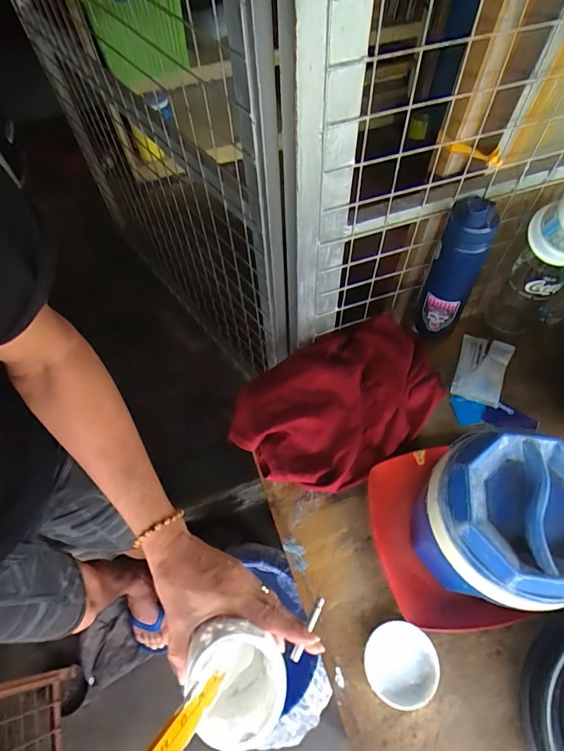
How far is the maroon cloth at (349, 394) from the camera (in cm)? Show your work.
Opposite edges: (256, 464), (425, 353)
Physical span ~ 33.5 cm
Apparent span = sqrt((425 - 256)**2 + (464 - 353)**2) = 202 px
Focal length ~ 430 px
Depth = focal length * physical span / apparent span = 430 * 33.5 / 202 = 71.3 cm
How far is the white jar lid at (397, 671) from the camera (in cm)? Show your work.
Opposite edges: (401, 620), (401, 711)
Physical span ~ 11.8 cm
Apparent span = 711 - 620 = 91 px
Depth = focal length * physical span / apparent span = 430 * 11.8 / 91 = 55.8 cm
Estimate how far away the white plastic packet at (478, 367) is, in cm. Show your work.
Opposite edges: (495, 340), (477, 403)
Physical span ~ 11.3 cm
Apparent span = sqrt((495 - 477)**2 + (403 - 340)**2) = 66 px
Depth = focal length * physical span / apparent span = 430 * 11.3 / 66 = 73.6 cm
